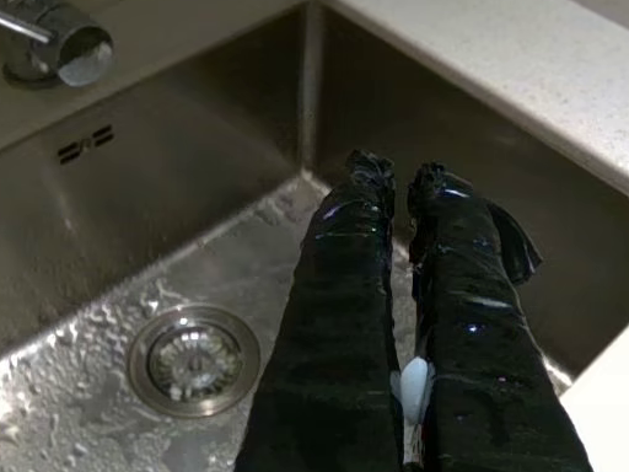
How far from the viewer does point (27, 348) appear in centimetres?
69.6

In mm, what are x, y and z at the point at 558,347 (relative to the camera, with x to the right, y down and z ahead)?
(211, 97, 697)

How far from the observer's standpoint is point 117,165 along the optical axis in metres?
0.658

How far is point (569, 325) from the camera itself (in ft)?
2.217

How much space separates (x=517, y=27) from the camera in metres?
0.700

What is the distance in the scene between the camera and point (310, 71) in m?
0.750

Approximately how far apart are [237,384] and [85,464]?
0.454 ft

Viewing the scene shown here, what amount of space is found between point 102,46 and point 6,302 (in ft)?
0.763

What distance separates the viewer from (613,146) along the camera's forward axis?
0.595m

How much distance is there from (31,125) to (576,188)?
1.334ft

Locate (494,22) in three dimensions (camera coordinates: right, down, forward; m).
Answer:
(0.155, -0.182, 0.702)

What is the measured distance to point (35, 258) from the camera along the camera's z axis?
654 mm

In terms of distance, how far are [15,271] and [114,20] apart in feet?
0.739

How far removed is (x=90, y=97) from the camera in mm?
621

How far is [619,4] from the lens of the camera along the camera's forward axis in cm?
68.4

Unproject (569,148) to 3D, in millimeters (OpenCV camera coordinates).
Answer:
(188, -64, 598)

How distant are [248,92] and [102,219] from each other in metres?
0.168

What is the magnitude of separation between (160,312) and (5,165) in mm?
209
